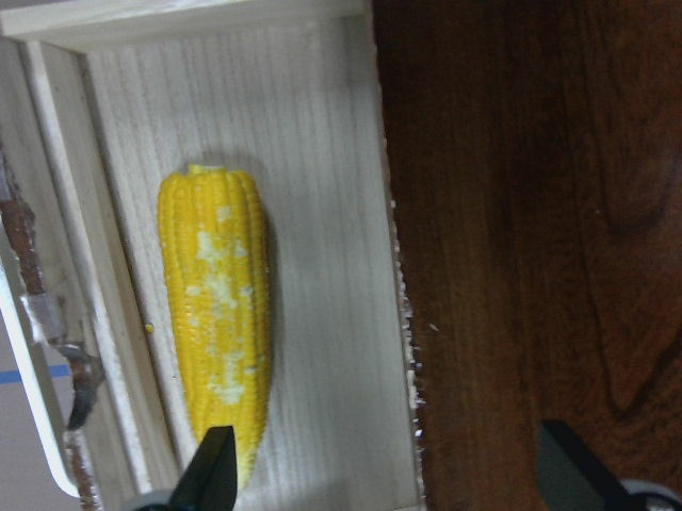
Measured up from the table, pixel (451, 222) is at 0 centimetres.
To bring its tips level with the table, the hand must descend 5 centimetres.
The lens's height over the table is 19 centimetres.
